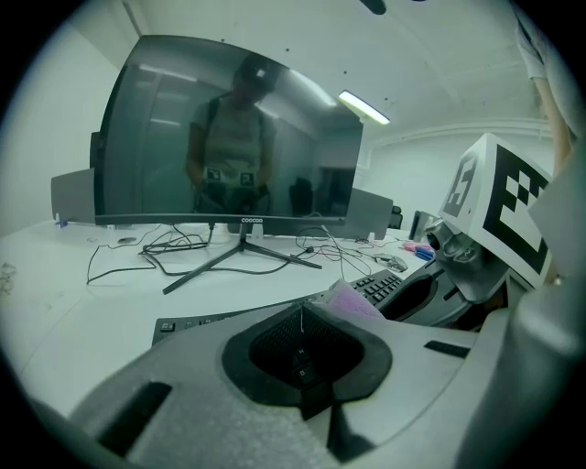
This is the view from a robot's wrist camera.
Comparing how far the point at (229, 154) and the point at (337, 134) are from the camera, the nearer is the point at (229, 154).
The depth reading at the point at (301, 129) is 26.8cm.
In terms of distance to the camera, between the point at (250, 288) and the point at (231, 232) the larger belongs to the point at (231, 232).
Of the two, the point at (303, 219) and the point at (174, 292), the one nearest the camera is the point at (174, 292).
